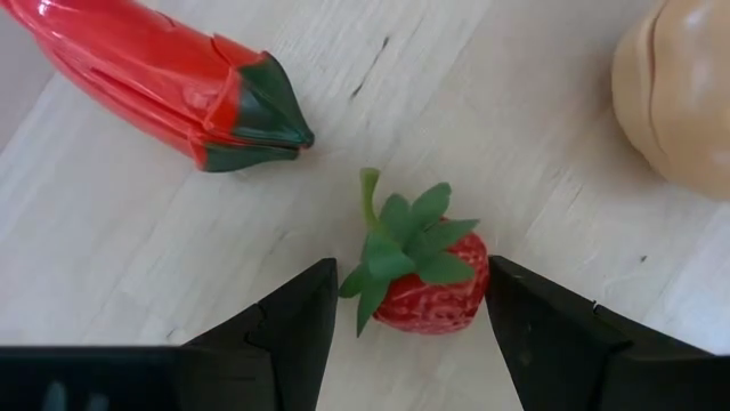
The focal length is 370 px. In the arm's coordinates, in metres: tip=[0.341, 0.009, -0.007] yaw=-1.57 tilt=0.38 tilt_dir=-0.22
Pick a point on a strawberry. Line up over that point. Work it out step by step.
Strawberry: at (424, 287)
Spot straight below the gripper: (402, 273)
Error right in the picture: about 0.000 m
Error up in the picture: about 0.001 m
Picture right, in the arm's axes = (cos(yaw), sin(yaw)) = (cos(-1.57), sin(-1.57)) = (0.001, -1.000)
Picture up, in the arm's axes = (-sin(yaw), cos(yaw)) = (1.000, 0.001)
Move = error right * picture right + error up * picture up = 0.000 * (0.001, -1.000) + 0.001 * (1.000, 0.001) = (0.001, 0.000) m
New position = tip + move = (0.341, 0.009) + (0.001, 0.000) = (0.342, 0.009) m
Distance to move = sqrt(0.001^2 + 0.000^2) = 0.001 m
Lined up already (within 0.02 m)? 0.001 < 0.02, so yes
